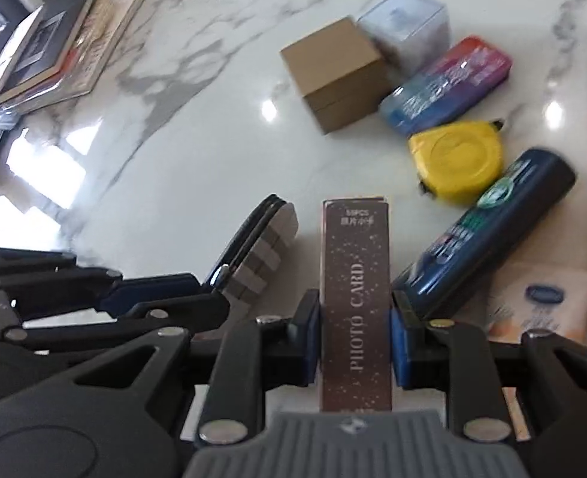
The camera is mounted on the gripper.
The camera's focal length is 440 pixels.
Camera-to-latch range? no latch in view
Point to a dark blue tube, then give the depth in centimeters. (490, 230), 19.7cm
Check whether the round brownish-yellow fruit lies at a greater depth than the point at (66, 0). can't see any round brownish-yellow fruit
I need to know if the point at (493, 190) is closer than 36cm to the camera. yes
